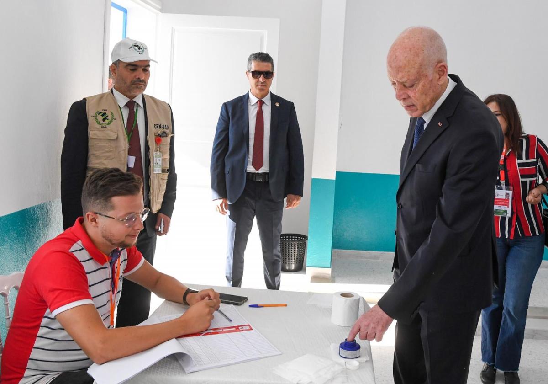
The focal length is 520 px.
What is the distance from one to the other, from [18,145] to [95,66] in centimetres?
107

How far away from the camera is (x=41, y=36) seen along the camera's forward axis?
2.55 metres

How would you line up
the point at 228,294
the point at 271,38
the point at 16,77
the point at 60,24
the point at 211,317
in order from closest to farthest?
the point at 211,317 < the point at 228,294 < the point at 16,77 < the point at 60,24 < the point at 271,38

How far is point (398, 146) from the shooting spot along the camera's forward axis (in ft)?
17.7

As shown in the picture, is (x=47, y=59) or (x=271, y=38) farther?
(x=271, y=38)

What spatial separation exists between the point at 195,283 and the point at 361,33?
9.62 ft

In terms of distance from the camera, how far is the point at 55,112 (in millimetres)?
2771

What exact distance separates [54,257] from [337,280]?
3455mm

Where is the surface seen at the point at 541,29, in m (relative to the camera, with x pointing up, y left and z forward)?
(1.59, -2.63, 5.15)

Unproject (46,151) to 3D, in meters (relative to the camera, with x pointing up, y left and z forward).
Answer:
(0.21, 1.17, 2.70)

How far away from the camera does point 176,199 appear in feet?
16.8

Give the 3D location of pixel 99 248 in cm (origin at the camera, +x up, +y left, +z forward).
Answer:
(-19, 59, 177)

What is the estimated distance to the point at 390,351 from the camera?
346 centimetres

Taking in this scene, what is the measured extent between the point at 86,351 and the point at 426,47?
135 centimetres

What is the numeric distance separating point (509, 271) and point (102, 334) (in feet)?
7.83

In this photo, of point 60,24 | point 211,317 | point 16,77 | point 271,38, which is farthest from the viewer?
point 271,38

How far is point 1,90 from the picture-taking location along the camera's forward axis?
2207 mm

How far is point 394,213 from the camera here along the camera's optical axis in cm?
543

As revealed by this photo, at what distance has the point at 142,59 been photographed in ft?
9.02

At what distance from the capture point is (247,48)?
16.7 feet

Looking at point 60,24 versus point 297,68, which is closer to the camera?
point 60,24

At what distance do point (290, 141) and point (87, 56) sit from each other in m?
1.48

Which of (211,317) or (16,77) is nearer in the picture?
(211,317)
